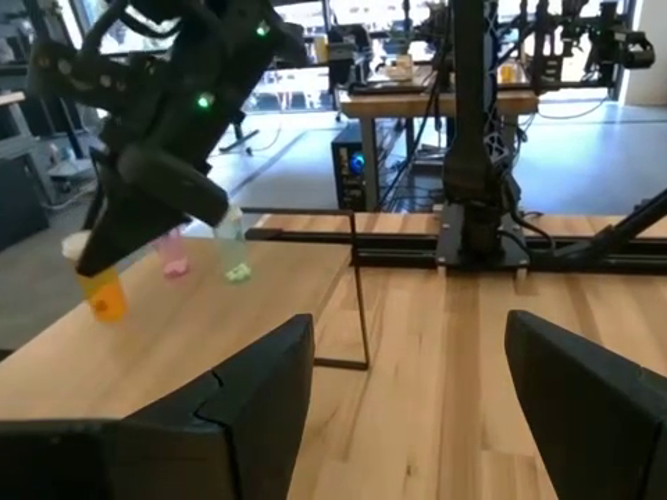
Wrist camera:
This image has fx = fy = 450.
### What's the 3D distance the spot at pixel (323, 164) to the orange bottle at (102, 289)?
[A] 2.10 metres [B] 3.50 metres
B

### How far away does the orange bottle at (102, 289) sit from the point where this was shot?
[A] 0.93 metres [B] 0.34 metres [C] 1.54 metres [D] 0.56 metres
B

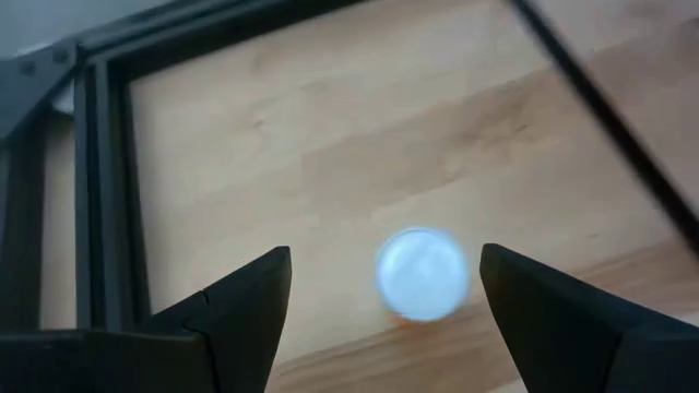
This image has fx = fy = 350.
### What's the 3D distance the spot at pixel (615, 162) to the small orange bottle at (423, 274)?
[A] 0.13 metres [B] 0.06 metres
A

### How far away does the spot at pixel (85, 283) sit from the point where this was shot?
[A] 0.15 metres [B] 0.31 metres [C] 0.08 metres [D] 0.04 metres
A

